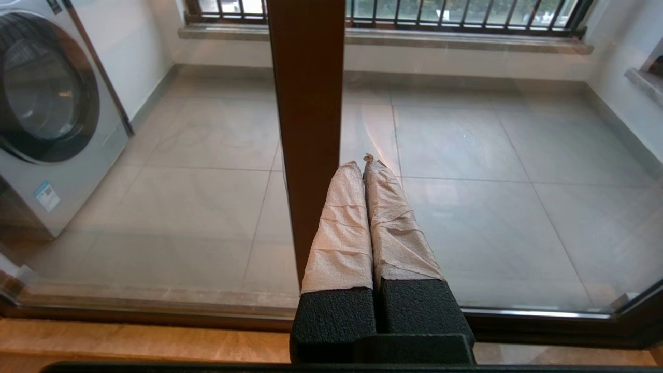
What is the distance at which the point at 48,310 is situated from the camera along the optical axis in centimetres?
107.6

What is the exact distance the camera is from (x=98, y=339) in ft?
3.502

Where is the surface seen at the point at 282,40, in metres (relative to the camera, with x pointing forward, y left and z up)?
(0.350, 0.053, 0.160)

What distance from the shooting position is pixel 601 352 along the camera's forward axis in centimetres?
114.6

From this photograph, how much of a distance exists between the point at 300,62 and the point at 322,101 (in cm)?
5.2

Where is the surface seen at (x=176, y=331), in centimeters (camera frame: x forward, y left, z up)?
(110.0, 51.1, -45.2)

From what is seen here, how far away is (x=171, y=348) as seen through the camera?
3.484 ft

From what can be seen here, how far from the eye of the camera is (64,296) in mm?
1078

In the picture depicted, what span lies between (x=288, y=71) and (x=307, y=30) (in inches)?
2.03

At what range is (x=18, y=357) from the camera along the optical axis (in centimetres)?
104.3

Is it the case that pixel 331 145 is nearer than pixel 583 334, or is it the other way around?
pixel 331 145

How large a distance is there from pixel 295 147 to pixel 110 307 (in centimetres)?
101.6

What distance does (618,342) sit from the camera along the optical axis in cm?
116.1

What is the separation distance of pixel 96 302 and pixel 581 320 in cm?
162.3

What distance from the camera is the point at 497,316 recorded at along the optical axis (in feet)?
3.655
